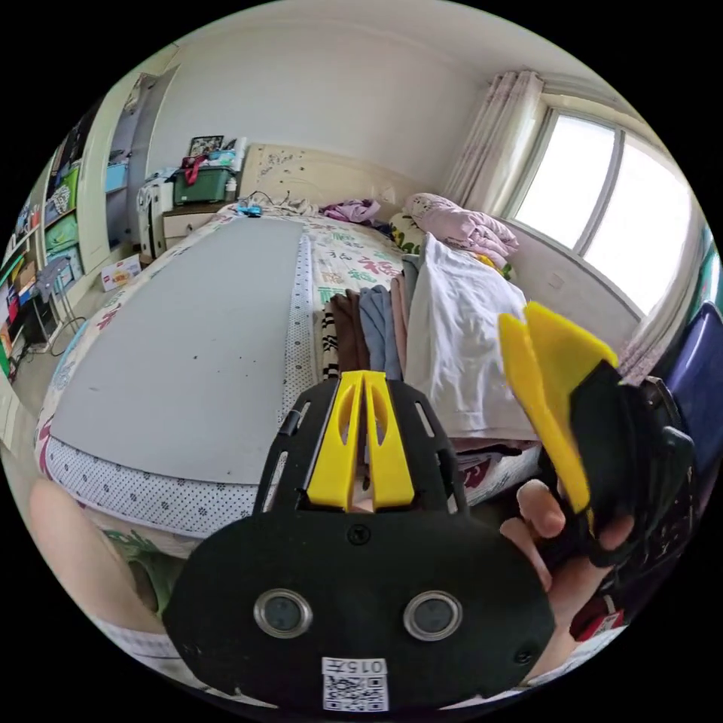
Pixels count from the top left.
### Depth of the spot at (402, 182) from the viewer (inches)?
82

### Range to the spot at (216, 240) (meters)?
0.81

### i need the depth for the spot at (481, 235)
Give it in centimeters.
114

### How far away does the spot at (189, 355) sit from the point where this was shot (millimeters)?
344

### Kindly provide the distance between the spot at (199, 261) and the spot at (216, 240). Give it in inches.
13

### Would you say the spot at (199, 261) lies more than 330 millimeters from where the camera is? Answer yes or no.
yes

